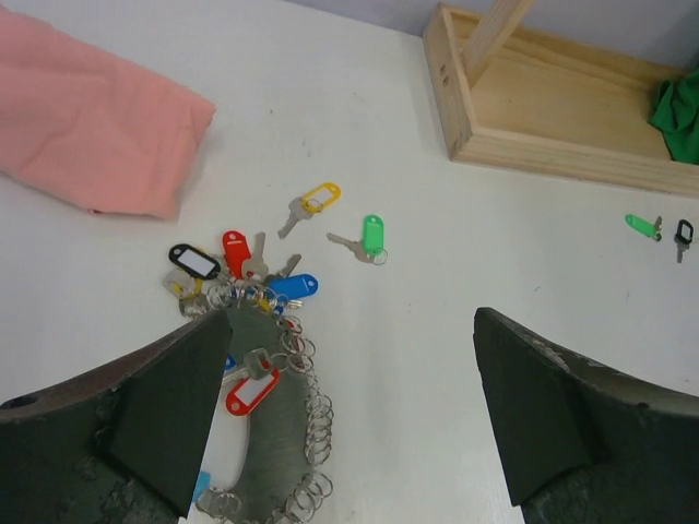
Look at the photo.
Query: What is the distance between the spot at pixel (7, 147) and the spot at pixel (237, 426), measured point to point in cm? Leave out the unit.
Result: 28.5
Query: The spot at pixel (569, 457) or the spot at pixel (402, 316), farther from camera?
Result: spot at pixel (402, 316)
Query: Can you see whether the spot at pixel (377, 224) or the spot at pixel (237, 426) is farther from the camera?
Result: spot at pixel (377, 224)
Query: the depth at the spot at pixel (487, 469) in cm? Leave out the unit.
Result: 37.3
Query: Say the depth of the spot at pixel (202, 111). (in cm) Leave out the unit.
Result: 36.2
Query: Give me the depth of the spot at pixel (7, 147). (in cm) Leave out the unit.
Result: 33.4
